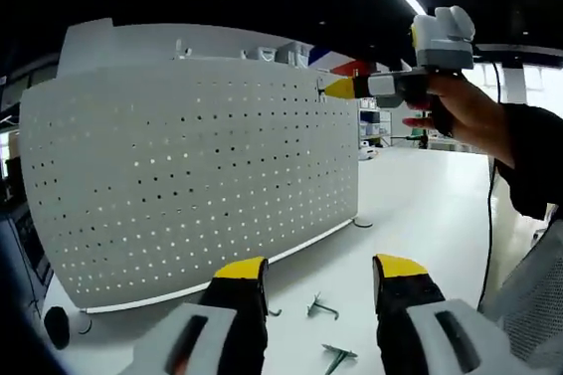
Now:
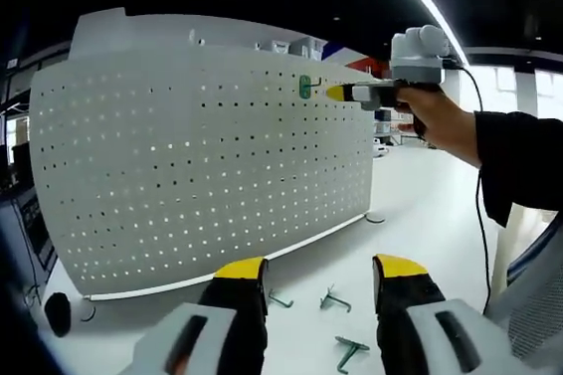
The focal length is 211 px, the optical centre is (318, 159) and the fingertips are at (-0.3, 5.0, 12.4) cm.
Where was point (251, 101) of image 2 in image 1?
[244, 112]
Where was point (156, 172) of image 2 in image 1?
[145, 186]
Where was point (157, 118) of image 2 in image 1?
[149, 133]
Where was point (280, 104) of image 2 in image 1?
[272, 114]
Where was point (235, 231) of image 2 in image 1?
[221, 242]
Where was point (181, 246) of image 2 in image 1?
[169, 258]
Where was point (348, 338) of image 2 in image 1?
[335, 346]
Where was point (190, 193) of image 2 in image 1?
[179, 205]
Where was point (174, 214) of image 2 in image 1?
[161, 227]
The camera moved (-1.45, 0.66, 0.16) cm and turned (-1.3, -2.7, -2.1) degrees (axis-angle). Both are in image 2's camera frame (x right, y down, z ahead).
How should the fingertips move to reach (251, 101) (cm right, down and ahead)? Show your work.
In image 1: (244, 112)
Lens distortion: small
Corrected for the turn = (244, 112) rotated by (1.3, 2.7, 2.1) degrees = (256, 105)
Disparity in x = 256 − 251 = 5 px, too small to triangulate
Depth by eye ≈ 30.4 cm
Right of the camera ≈ -10.3 cm
Down from the camera ≈ -8.8 cm
From the fingertips = (right, down, depth) − fingertips = (-10.3, -8.8, 30.4) − (-0.3, 5.0, 12.4) = (-10.0, -13.8, 18.0) cm
Between the fingers? no
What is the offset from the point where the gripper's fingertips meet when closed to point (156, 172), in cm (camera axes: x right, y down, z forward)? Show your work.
In image 1: (145, 186)
Lens distortion: too large to triangulate
Depth by eye ≈ 22.3 cm
Right of the camera ≈ -21.9 cm
Down from the camera ≈ 1.8 cm
From the fingertips = (right, down, depth) − fingertips = (-21.9, 1.8, 22.3) − (-0.3, 5.0, 12.4) = (-21.6, -3.2, 9.9) cm
Between the fingers? no
